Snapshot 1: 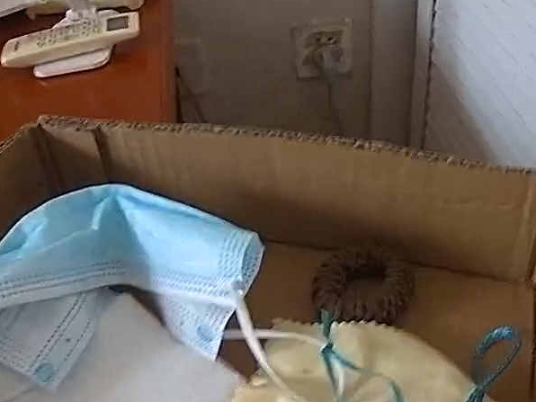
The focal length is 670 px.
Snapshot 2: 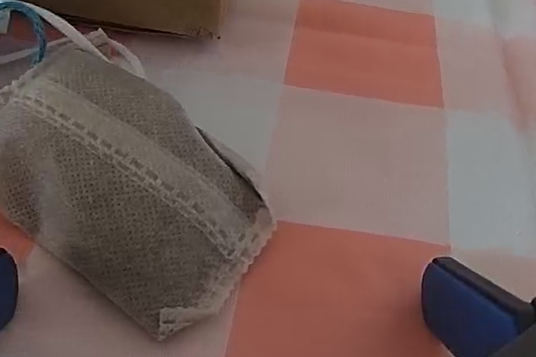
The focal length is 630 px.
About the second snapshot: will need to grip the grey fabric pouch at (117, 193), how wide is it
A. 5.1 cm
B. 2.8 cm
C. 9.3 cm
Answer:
A
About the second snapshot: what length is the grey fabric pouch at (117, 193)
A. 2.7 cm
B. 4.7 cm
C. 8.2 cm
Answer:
C
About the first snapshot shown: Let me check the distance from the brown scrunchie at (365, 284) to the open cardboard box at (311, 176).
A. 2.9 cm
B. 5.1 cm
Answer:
B
